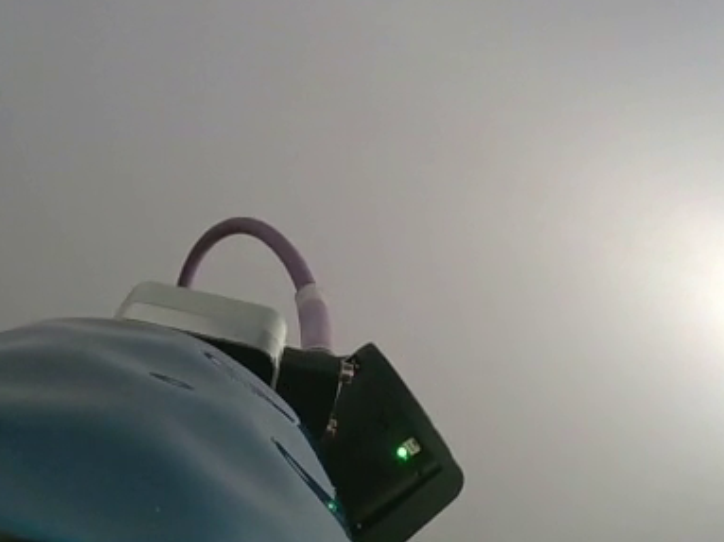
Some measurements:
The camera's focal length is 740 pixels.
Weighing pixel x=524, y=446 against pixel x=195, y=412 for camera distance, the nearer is pixel x=195, y=412.
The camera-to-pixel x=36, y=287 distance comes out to 0.68 meters.
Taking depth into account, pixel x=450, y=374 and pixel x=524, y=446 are 0.11 meters apart.
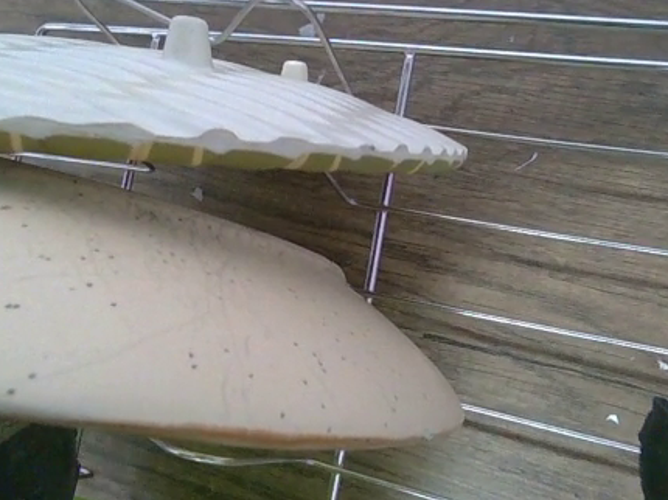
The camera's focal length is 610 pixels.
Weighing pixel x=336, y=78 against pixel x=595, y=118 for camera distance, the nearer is pixel x=595, y=118.
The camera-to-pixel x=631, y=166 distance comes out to 0.21 meters.
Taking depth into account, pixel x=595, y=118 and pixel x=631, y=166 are 0.02 meters apart.
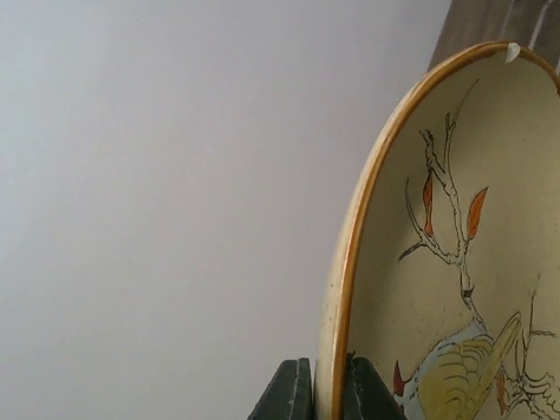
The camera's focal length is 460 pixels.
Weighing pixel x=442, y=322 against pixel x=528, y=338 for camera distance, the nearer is pixel x=442, y=322.
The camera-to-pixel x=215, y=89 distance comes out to 0.57 meters.
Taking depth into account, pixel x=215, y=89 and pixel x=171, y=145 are 0.09 meters apart.
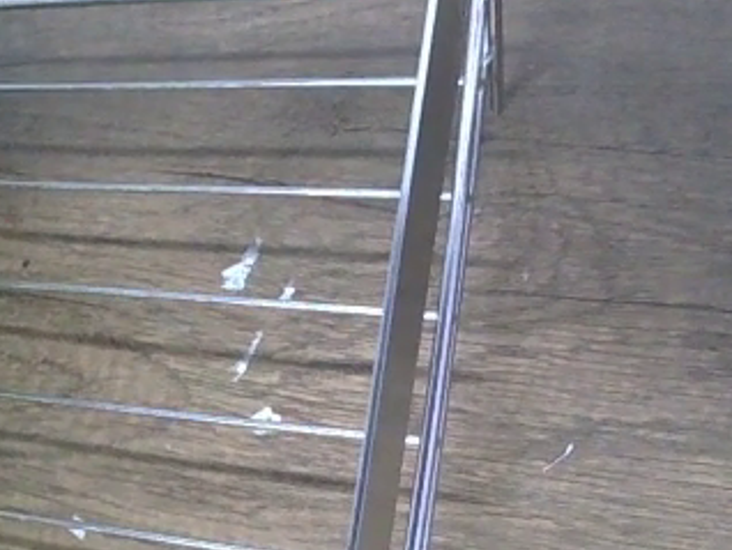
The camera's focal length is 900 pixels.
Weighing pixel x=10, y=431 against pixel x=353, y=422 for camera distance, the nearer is pixel x=353, y=422.
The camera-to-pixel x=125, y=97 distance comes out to 0.30 meters.
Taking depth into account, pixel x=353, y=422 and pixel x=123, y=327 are 0.08 meters apart.
